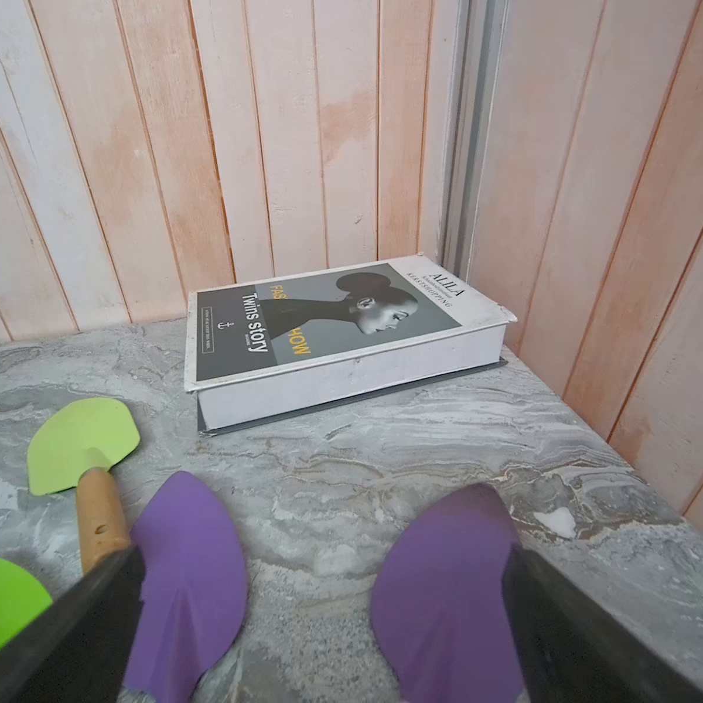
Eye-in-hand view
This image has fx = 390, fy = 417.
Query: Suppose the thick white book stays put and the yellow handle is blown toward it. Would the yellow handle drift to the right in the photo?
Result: yes
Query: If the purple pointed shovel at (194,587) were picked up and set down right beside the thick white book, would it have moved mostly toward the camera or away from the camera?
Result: away from the camera
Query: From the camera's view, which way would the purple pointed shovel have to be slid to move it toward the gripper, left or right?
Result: right
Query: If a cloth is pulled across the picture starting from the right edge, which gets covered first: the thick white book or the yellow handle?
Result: the thick white book
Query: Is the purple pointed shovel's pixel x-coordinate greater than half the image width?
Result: no
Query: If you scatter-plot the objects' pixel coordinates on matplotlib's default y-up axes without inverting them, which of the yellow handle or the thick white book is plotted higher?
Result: the yellow handle
